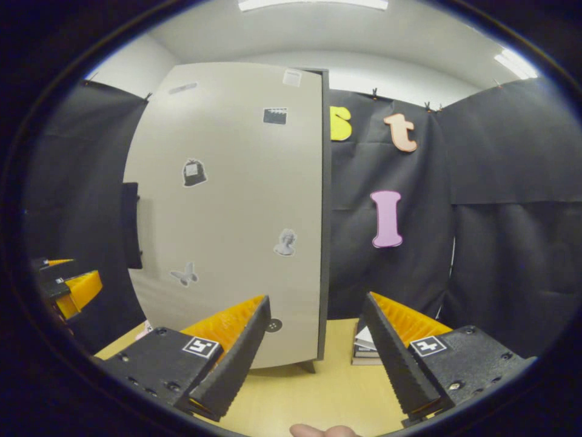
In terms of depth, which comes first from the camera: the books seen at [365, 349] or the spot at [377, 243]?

The books seen at [365, 349]

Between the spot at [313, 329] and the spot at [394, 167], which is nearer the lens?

The spot at [313, 329]

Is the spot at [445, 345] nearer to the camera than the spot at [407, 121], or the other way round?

The spot at [445, 345]

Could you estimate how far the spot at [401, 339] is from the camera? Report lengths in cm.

7.1 cm

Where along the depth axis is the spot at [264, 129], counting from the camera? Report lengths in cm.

30.0 cm

